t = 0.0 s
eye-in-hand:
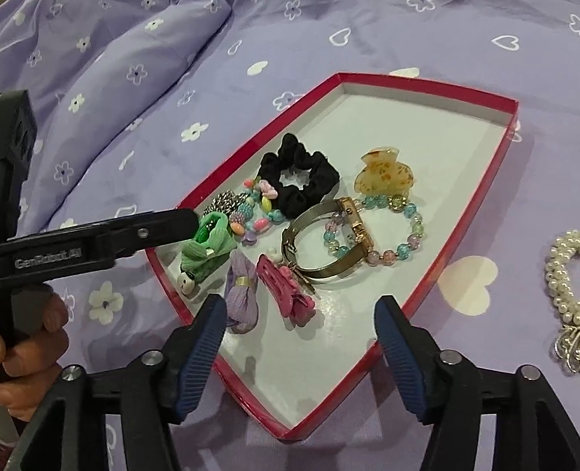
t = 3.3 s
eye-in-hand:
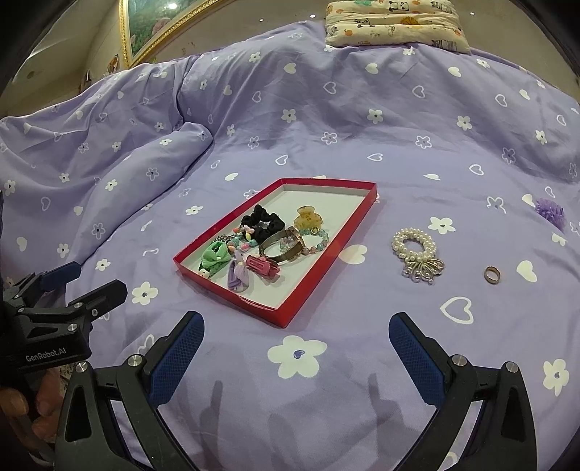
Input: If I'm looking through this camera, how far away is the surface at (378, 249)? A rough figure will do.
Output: 10 in
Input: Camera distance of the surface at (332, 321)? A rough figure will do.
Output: 8 in
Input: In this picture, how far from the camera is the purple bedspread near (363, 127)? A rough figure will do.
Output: 20 in
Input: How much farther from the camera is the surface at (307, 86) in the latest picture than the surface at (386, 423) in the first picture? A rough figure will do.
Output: 15 in
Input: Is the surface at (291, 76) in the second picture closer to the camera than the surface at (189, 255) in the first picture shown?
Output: no
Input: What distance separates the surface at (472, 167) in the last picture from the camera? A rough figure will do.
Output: 14 in
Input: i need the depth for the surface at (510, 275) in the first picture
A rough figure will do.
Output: 5 in
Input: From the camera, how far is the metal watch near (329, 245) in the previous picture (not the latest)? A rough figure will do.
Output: 8 in
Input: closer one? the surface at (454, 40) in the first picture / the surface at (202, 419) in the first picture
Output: the surface at (202, 419) in the first picture
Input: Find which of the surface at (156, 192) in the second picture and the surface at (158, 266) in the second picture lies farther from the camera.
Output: the surface at (156, 192) in the second picture
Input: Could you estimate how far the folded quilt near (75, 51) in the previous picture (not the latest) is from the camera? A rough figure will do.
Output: 19 in
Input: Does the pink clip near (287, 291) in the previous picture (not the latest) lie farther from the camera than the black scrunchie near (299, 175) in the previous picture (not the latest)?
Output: no
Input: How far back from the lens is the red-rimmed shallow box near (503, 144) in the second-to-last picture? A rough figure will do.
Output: 6 in
